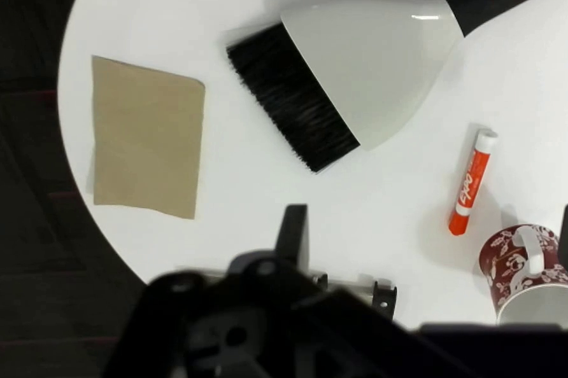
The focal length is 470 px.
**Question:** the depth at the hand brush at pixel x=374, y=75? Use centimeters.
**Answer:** 39.5 centimeters

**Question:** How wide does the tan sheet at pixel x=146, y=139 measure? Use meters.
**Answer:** 0.108 meters

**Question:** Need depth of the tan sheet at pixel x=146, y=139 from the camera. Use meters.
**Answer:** 0.472 meters

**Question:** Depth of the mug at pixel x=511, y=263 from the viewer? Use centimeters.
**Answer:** 45.5 centimeters

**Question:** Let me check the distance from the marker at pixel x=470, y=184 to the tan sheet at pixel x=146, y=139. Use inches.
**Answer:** 12.8 inches

